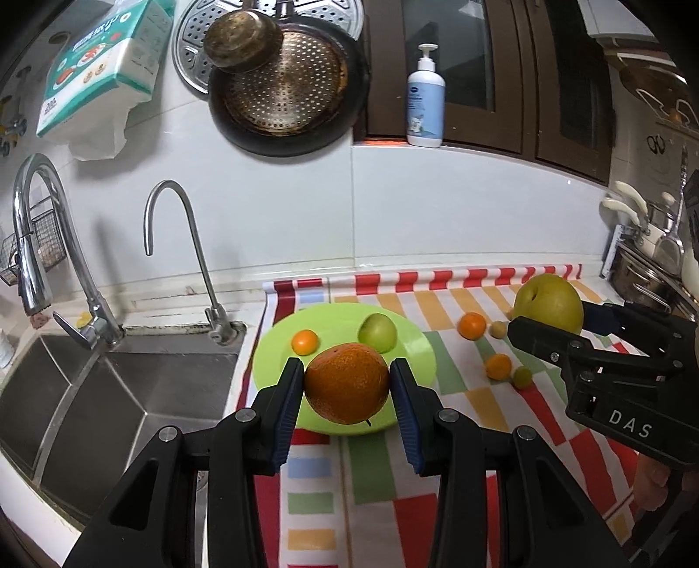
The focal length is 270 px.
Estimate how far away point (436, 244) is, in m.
0.450
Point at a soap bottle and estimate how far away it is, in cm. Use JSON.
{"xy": [426, 85], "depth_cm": 30.2}
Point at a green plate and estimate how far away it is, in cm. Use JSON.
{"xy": [336, 324], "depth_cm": 38.4}
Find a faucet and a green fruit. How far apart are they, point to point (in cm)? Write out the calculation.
Faucet: pixel (222, 332), depth ≈ 36.4 cm
Green fruit: pixel (377, 332), depth ≈ 31.9 cm
Offset across the image ≈ 22.0 cm
Depth offset = 36.4 − 31.9 = 4.5 cm
Total distance = √(offset across the image² + depth offset²) = √(22.0² + 4.5²) = 22.5 cm
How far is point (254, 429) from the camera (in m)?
0.071
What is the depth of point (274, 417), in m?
0.078
